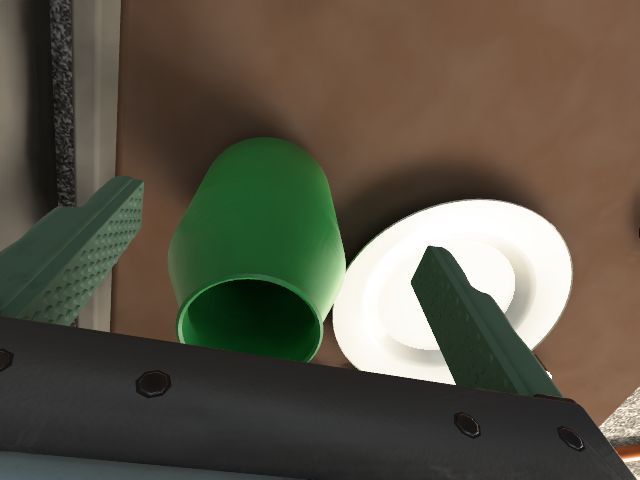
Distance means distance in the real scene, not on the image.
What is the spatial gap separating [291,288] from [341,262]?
0.050 metres

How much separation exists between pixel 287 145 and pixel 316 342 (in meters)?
0.135

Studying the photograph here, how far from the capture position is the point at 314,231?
17.5cm

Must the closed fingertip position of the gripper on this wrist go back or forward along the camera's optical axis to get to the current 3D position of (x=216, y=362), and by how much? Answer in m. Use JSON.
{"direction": "back", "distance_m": 0.091}

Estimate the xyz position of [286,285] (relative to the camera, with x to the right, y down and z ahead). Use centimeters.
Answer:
(-1.3, 1.7, 14.7)

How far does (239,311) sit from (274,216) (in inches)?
3.41

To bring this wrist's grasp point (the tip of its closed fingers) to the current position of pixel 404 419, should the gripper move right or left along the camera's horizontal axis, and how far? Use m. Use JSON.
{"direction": "right", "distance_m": 0.025}

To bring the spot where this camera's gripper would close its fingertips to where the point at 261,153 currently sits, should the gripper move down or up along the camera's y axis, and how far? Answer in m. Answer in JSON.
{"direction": "up", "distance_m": 0.049}

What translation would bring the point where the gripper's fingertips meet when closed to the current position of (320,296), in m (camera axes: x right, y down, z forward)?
(0.012, 0.026, 0.014)

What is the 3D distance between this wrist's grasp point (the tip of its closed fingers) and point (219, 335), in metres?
0.079

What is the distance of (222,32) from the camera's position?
0.741 feet

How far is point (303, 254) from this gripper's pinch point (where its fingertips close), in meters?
0.015

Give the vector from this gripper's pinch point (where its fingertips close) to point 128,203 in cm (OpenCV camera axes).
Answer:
(-5.0, -1.0, -2.7)

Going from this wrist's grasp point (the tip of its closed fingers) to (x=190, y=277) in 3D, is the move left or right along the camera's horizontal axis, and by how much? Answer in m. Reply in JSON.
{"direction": "left", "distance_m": 0.042}

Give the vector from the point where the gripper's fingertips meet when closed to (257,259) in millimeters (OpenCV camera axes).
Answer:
(-13, 9, 0)

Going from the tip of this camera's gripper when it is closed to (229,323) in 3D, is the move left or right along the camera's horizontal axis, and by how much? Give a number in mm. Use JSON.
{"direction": "left", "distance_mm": 40}

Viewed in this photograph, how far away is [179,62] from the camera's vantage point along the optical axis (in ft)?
0.762

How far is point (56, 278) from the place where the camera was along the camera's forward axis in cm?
8.6

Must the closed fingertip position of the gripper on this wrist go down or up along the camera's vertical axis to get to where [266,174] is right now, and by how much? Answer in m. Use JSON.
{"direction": "up", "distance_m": 0.031}

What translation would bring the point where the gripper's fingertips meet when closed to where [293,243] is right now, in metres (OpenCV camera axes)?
(0.000, 0.003, 0.011)
